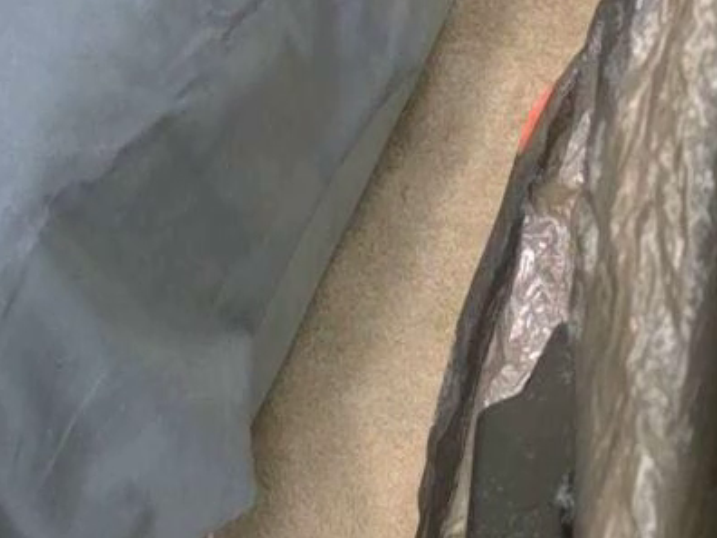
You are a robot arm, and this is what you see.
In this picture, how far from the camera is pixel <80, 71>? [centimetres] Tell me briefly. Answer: The camera sees pixel <80, 71> at a depth of 44.6 cm.
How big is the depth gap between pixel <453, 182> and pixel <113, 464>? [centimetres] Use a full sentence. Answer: Pixel <453, 182> is more remote from the camera than pixel <113, 464> by 32.7 cm.
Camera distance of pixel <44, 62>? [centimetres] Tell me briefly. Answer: The camera sees pixel <44, 62> at a depth of 44.7 cm.
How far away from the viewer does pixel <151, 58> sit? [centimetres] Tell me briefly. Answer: Pixel <151, 58> is at a depth of 47.3 cm.
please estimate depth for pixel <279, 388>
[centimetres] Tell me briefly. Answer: The depth at pixel <279, 388> is 72.6 cm.
